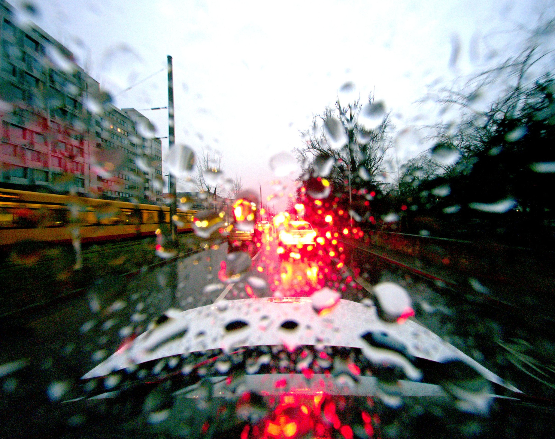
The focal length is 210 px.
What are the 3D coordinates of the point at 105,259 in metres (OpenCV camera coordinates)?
(-7.07, 1.62, 8.36)

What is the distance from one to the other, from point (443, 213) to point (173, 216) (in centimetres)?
1313

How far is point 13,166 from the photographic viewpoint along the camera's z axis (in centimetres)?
2927

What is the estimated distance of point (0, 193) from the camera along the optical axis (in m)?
8.81

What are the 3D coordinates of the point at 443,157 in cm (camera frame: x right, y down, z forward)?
(648, -240, 830)

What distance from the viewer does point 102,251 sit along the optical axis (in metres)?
10.2

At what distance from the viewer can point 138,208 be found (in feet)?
56.4

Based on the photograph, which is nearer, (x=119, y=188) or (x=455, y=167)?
(x=455, y=167)

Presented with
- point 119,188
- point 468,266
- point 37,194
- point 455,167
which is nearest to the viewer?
point 468,266

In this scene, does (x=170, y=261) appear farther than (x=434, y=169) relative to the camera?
No

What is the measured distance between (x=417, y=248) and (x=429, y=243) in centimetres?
66

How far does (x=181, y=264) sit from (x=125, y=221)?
11849 mm

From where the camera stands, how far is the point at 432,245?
6.65 metres

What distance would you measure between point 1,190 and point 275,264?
1212 centimetres

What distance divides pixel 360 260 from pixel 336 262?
3.12ft

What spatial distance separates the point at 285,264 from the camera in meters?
9.18

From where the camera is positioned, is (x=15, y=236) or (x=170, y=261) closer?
(x=170, y=261)

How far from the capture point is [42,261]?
8.05m

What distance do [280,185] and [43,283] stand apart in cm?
6335

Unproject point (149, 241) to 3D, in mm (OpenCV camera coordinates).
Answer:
(-9700, 1675, 15320)

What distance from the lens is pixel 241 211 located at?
11.8m

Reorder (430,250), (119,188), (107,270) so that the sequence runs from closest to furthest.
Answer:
(107,270), (430,250), (119,188)

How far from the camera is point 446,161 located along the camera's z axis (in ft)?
26.8
